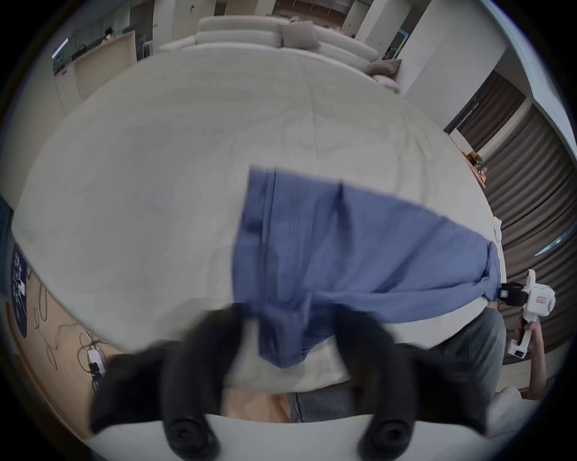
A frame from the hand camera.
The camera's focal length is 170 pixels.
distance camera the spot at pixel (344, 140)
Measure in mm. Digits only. 217
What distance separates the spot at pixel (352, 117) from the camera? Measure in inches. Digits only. 10.3
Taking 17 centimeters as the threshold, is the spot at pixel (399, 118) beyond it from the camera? Yes
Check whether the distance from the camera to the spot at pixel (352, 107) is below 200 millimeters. No
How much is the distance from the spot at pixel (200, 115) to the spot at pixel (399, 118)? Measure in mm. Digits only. 539
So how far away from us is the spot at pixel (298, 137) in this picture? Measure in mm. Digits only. 193
